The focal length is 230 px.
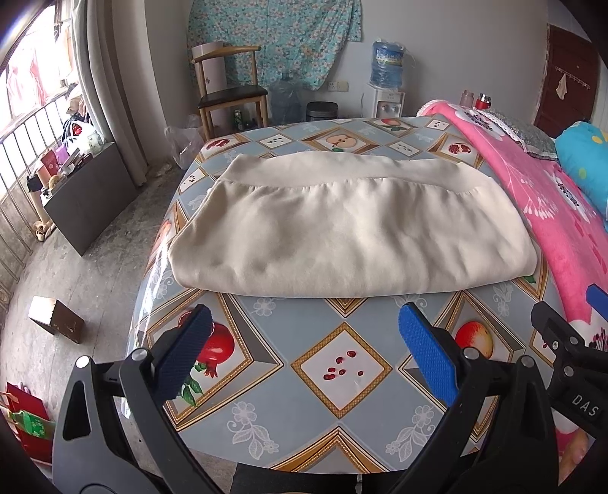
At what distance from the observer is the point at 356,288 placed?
0.710 feet

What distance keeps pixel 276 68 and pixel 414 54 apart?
1168 mm

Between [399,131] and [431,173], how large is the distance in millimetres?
263

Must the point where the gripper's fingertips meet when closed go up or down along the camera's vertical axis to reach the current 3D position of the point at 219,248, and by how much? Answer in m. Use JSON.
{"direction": "up", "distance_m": 0.027}

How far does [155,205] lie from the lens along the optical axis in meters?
1.110

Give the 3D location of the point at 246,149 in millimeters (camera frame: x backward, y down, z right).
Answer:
(-469, -201, -130)

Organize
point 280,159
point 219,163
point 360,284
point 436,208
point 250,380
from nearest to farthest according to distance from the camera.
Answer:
point 250,380
point 360,284
point 436,208
point 280,159
point 219,163

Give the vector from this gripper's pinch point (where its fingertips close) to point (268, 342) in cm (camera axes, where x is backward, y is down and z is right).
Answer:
(-7.5, 6.1, -3.6)

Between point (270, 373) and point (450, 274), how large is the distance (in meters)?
0.209

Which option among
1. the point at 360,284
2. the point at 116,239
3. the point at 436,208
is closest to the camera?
the point at 360,284

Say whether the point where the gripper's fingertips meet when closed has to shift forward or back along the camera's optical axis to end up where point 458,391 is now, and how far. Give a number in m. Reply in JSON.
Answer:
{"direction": "back", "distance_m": 0.081}

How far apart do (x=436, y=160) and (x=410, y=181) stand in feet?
0.418

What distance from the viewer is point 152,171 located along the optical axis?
1351mm

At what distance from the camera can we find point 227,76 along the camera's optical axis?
1.455m

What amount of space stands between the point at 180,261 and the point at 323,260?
0.154 m

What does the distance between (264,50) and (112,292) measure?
1.886 metres

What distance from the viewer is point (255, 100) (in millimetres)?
1118

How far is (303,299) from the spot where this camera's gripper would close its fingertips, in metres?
0.109

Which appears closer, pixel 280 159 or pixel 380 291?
pixel 380 291

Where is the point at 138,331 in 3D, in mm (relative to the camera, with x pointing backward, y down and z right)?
(-208, 105, -197)

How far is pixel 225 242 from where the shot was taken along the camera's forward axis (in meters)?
0.263

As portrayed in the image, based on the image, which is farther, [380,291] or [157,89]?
[157,89]

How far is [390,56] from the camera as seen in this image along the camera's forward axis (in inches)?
47.84

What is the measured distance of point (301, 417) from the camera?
0.516 feet

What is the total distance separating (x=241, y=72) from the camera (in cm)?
144.5

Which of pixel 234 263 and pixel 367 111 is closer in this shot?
pixel 234 263

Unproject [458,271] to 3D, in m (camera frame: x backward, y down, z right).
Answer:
(-0.220, 0.033, 0.171)
